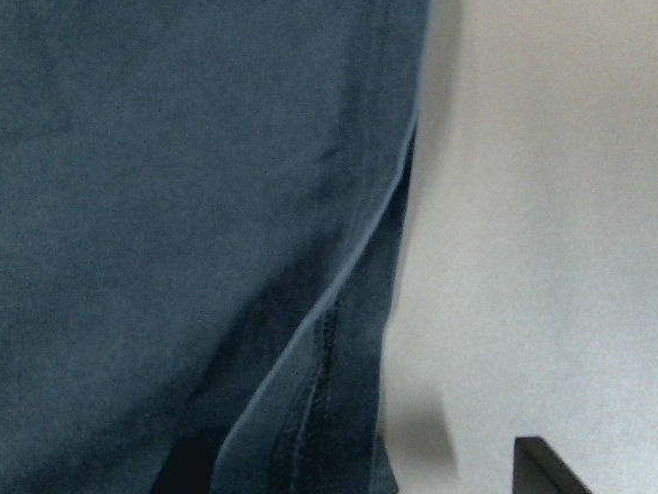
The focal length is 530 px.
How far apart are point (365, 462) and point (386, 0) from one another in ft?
0.481

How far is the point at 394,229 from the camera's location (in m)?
0.166

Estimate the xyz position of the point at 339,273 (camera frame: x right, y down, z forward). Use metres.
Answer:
(0.003, 0.008, 0.157)

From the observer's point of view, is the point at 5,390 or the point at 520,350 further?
the point at 520,350

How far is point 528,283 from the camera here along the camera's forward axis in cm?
16.8

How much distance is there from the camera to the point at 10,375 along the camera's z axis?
0.468 feet

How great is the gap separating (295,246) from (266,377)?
0.128 feet

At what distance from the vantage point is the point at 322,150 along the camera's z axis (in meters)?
0.163

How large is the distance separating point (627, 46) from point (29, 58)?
201mm

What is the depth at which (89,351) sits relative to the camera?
146mm

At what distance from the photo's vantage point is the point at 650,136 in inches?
7.18

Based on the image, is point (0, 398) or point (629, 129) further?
point (629, 129)

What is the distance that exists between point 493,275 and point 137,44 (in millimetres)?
134

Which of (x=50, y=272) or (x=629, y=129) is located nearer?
(x=50, y=272)

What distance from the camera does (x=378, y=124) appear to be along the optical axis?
168mm

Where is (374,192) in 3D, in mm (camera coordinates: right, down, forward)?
(14, -17, 163)

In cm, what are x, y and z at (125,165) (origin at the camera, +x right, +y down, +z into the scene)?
(-6.1, -2.4, 15.6)

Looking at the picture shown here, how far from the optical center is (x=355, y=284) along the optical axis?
0.528ft

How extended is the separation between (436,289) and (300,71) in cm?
8.2

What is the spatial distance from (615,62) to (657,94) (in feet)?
0.060

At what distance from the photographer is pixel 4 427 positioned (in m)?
0.140
